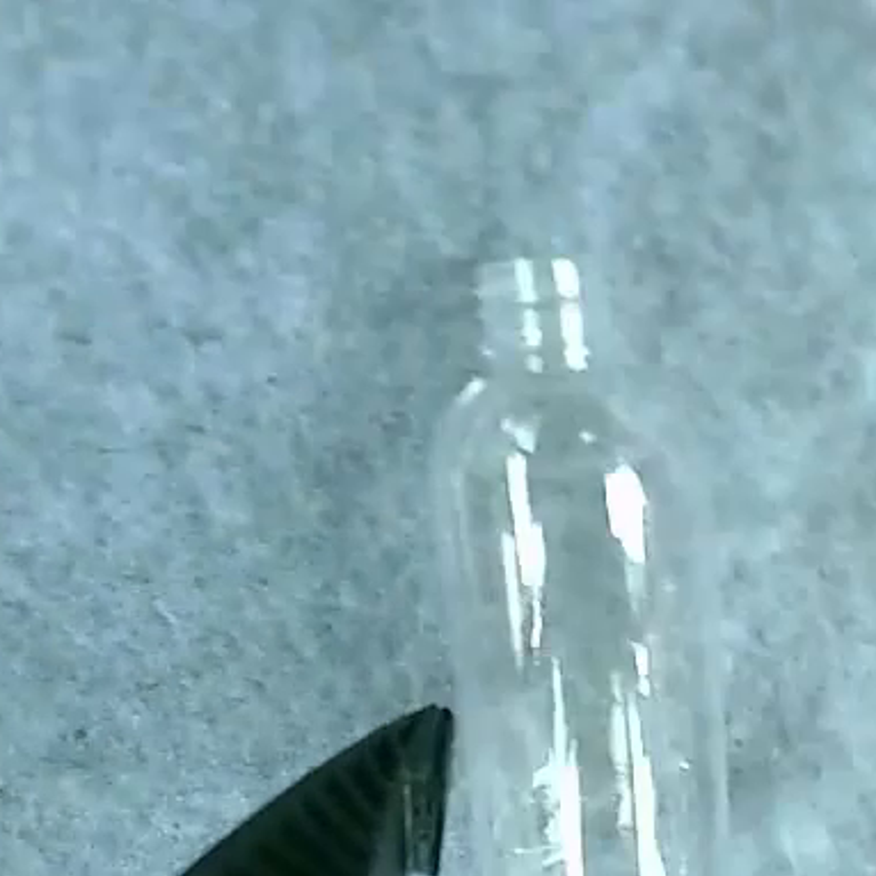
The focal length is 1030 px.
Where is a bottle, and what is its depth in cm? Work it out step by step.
Position in the image: (577, 593)
Endpoints: (452, 646), (711, 623)
Apparent size = √((711 − 452)² + (646 − 623)²) = 260 px
True size ≈ 4.7 cm
Depth = focal length × true size / apparent size = 1030 × 4.7 / 260 = 18.6 cm
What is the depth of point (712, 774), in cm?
19.5
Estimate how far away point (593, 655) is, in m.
0.18
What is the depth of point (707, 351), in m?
0.17
